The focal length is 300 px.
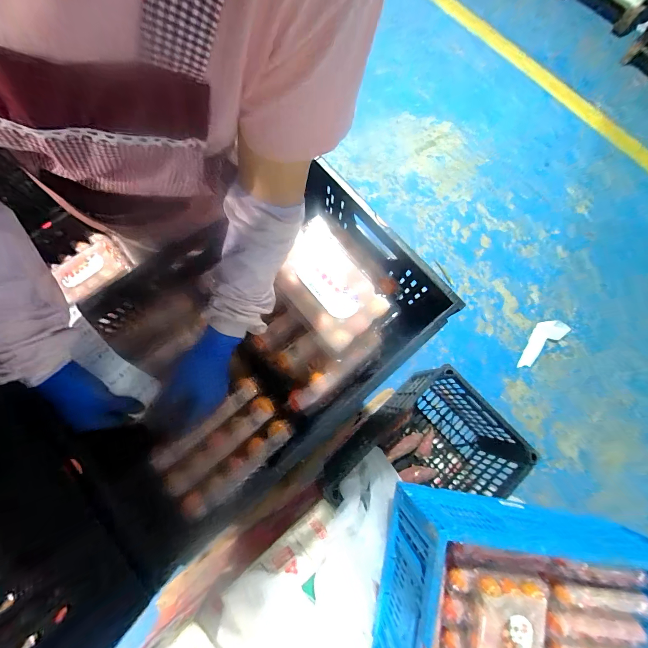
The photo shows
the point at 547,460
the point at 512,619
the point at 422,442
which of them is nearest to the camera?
the point at 512,619

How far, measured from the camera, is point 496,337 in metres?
1.486

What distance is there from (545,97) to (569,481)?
6.484 ft

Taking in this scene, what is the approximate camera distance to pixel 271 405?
1.726ft

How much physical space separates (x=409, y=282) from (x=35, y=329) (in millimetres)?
549

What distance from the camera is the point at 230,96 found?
8.66 inches

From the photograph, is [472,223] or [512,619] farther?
[472,223]

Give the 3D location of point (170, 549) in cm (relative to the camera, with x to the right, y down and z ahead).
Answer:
(-22.1, 32.5, 43.2)

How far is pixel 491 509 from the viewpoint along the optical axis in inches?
28.26

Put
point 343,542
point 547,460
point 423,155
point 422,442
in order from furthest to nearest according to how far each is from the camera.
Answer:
point 423,155 → point 547,460 → point 422,442 → point 343,542

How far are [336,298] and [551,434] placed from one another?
160.6cm

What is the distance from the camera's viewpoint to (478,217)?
1.595m

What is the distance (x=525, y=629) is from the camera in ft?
1.783

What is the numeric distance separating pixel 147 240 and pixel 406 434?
3.143ft

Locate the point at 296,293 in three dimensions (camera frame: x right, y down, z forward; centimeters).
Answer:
(-4.9, -5.4, 52.6)

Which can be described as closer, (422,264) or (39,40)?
(39,40)

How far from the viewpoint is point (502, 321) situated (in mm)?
1507

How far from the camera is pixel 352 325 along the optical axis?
51.2 cm

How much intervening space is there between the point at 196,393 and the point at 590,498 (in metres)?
1.733

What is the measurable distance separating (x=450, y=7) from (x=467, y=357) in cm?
225.5

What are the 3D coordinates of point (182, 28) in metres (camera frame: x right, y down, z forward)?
(-0.084, -0.175, 0.177)

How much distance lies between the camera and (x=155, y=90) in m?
0.205

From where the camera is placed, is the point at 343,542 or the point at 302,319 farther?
the point at 343,542
